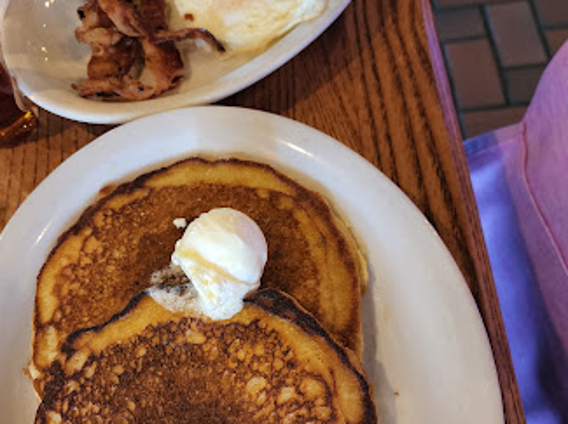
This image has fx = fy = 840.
Next, the distance between the pat of butter at column 222, row 259 and the crispy bacon at column 131, row 46. (Unit: cm) Approx. 19.7cm
To pick up the pat of butter, how wide is it across (cm)? Approx. 4.7cm
What's the z-distance of the pat of butter from the camera (cm)? Approx. 41.6cm
